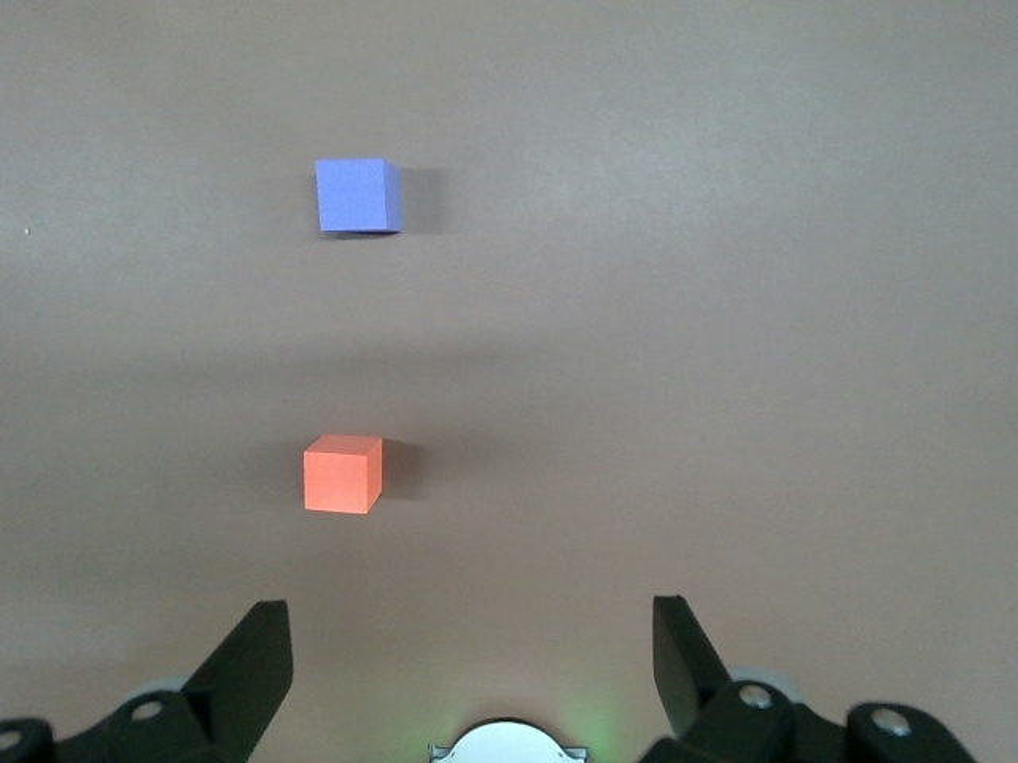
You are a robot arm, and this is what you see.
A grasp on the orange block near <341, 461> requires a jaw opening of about 7 cm.
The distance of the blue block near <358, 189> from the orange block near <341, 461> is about 25 cm.
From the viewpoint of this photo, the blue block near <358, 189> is 53 cm away.
